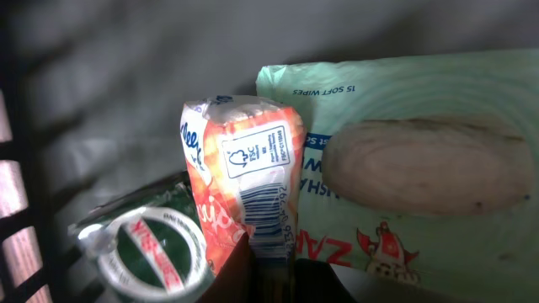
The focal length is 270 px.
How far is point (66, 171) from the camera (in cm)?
15.1
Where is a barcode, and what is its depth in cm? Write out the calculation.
Pixel: (258, 197)
Endpoints: (260, 186), (265, 262)
Size in pixels = √((265 - 260)² + (262 - 186)²) = 76 px
Real size ≈ 2.2 cm
Depth = focal length · real size / size in pixels = 270 · 2.2 / 76 = 7.8 cm
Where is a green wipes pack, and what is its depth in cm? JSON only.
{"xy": [139, 236], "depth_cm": 14.6}
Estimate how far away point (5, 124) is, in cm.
13.3
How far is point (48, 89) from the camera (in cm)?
14.0
